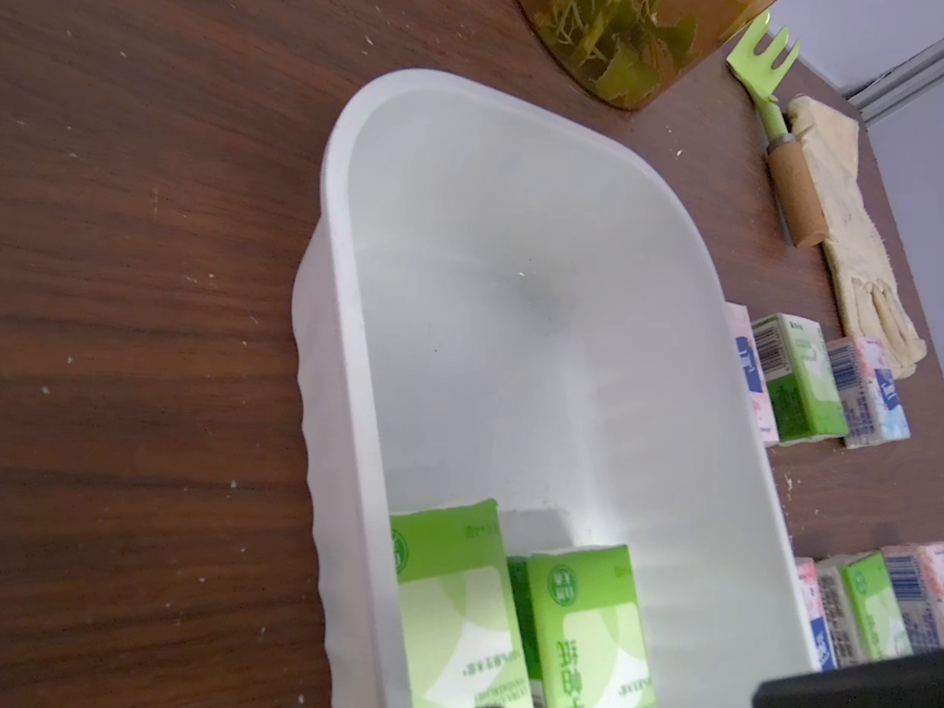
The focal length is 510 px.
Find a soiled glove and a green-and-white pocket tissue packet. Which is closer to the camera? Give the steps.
Soiled glove: at (865, 285), depth ~ 46.1 cm
Green-and-white pocket tissue packet: at (576, 599), depth ~ 17.7 cm
Depths: 17.7 < 46.1
Closer to the camera: green-and-white pocket tissue packet
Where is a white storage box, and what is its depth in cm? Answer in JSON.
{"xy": [520, 364], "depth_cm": 22.6}
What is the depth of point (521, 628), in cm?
17.3
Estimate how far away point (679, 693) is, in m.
0.201
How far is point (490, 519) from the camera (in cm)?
16.5
